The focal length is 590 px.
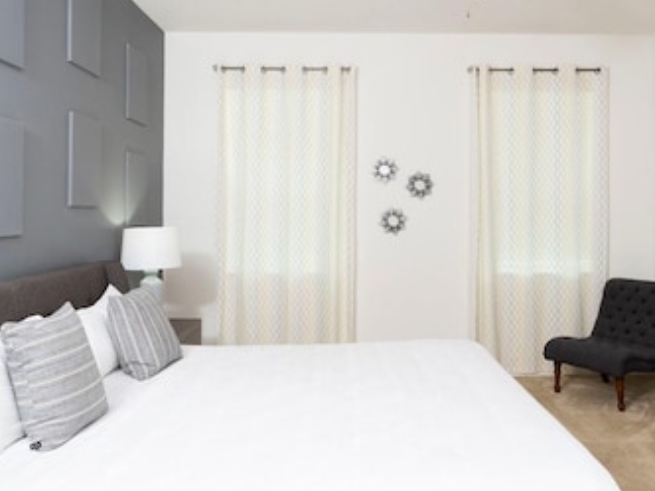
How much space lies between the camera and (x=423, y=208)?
4801 mm

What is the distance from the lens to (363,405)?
2207 mm

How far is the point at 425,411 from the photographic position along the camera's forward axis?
2.09m

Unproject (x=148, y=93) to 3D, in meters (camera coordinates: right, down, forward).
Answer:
(-1.27, -1.10, 4.49)

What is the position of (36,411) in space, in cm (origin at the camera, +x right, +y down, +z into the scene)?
(-89, 52, 194)

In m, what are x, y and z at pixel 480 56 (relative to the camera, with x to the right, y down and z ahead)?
(1.27, -1.55, 4.75)

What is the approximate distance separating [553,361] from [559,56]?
2.48 m

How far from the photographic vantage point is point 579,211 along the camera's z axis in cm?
467

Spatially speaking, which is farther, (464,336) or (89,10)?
(464,336)

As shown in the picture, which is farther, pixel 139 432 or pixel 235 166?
pixel 235 166

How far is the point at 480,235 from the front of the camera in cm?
468

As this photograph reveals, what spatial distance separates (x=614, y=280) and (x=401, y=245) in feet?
5.63

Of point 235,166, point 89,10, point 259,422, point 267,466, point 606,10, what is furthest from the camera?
point 235,166

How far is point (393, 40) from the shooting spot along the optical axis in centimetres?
479

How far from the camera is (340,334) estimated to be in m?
4.74

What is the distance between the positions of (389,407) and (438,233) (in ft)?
9.20

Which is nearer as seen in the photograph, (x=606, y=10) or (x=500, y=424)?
(x=500, y=424)

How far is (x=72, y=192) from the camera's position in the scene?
3.23m

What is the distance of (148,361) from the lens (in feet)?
9.08

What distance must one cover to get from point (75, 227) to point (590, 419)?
3.31 m

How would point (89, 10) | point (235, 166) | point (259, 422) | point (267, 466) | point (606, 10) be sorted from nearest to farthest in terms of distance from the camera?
1. point (267, 466)
2. point (259, 422)
3. point (89, 10)
4. point (606, 10)
5. point (235, 166)

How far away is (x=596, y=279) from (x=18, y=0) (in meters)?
4.24

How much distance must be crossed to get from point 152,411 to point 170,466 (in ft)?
1.79
